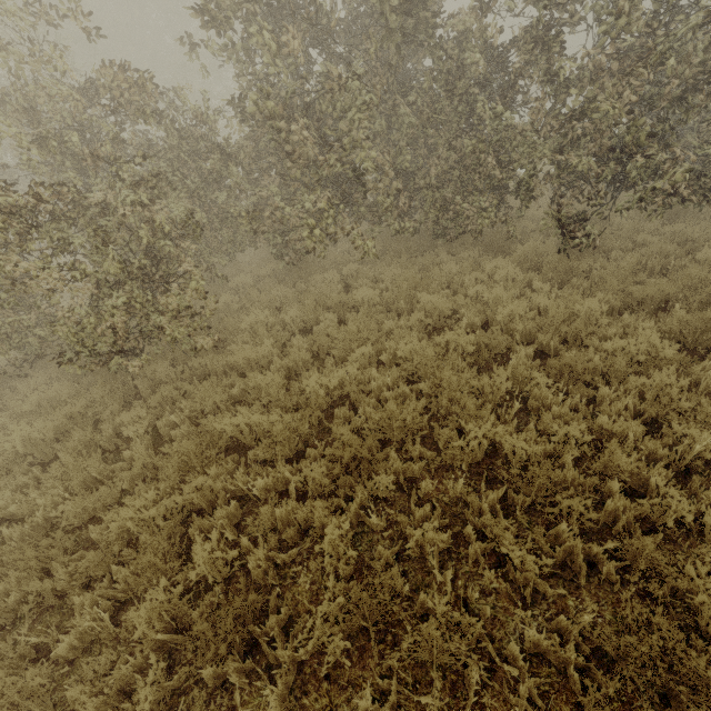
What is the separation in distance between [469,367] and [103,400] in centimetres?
624

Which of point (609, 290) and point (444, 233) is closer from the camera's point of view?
point (609, 290)

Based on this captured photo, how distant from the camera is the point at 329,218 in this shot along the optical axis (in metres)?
7.23

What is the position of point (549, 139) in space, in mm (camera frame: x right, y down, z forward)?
(3772, -4205, 6918)

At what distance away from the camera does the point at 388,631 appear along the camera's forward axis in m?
3.27

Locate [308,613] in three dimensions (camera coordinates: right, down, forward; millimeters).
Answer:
(-463, 2534, 3488)

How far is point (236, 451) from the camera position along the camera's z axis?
17.4 feet

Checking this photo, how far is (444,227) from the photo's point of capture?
930 centimetres

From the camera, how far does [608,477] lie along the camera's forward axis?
4098 mm

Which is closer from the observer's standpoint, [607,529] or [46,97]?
[607,529]

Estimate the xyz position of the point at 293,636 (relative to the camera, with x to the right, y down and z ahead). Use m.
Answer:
(-0.56, 2.56, 3.24)

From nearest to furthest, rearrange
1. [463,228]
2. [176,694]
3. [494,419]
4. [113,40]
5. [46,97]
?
1. [176,694]
2. [494,419]
3. [46,97]
4. [463,228]
5. [113,40]

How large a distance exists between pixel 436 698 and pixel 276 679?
1.34 meters

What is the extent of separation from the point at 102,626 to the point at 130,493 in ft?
5.90

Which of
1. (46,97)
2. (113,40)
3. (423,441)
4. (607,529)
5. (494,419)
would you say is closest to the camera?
(607,529)

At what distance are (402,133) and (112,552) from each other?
883cm

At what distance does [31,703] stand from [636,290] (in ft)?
31.4

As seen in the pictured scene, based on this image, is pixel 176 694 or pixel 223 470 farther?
pixel 223 470

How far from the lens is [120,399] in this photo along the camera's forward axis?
257 inches

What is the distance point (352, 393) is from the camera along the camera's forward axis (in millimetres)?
5230

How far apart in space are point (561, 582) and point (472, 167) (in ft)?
23.8

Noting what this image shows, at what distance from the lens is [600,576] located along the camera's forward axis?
3355 millimetres

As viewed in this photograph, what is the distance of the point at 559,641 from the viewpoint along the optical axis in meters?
2.94
